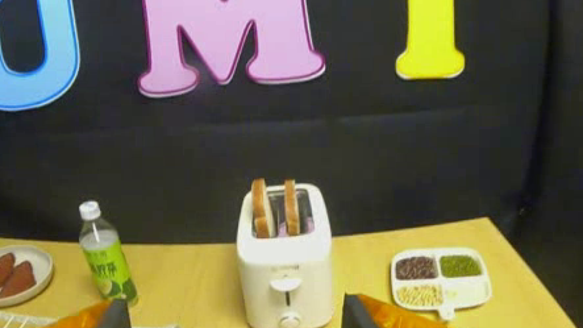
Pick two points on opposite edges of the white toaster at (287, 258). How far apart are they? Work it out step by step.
Physical size ≈ 11.6 cm
Edge pixels: (238, 264), (331, 254)
Size in the image = √((331 − 238)² + (264 − 254)²) = 94 px
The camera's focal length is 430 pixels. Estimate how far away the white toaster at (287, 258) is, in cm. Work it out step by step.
Distance from the camera = focal length × physical size / size in the image = 430 × 11.6 / 94 = 53.1 cm
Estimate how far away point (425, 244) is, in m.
0.707
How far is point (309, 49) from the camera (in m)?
0.781
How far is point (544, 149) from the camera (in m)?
0.833
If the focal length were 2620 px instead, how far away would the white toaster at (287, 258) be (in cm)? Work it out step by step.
Distance from the camera = focal length × physical size / size in the image = 2620 × 11.6 / 94 = 323.3 cm
